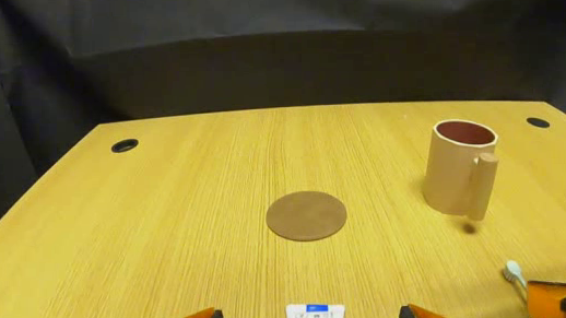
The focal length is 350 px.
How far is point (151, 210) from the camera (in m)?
0.373
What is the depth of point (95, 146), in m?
0.531
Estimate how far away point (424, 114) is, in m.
0.610
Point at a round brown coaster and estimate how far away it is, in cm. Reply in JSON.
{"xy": [306, 214], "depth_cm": 36.2}
